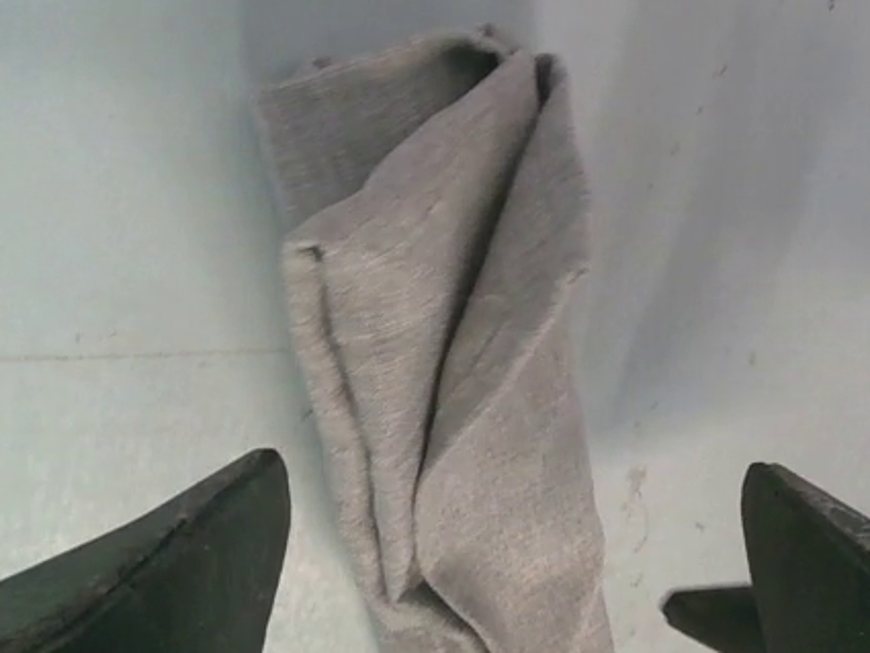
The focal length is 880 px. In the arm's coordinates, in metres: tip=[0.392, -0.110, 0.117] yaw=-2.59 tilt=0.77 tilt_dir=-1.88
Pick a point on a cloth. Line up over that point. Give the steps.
Cloth: pixel (418, 136)
Where the gripper would land: (348, 370)
Gap right in the image ≈ 0.026 m
Gap up in the image ≈ 0.048 m
Image right, in the arm's axes = (cos(yaw), sin(yaw)) = (cos(-2.59), sin(-2.59)) = (-0.852, -0.524)
Image up, in the arm's axes = (-sin(yaw), cos(yaw)) = (0.524, -0.852)
Move = gap right × image right + gap up × image up = 0.026 × (-0.852, -0.524) + 0.048 × (0.524, -0.852) = (0.003, -0.055) m
New position = tip + move = (0.392, -0.110) + (0.003, -0.055) = (0.395, -0.165) m
Distance to move = √(0.003² + (-0.055)²) = 0.055 m
Lined up before moving (within 0.02 m)? 0.055 ≥ 0.02, so no
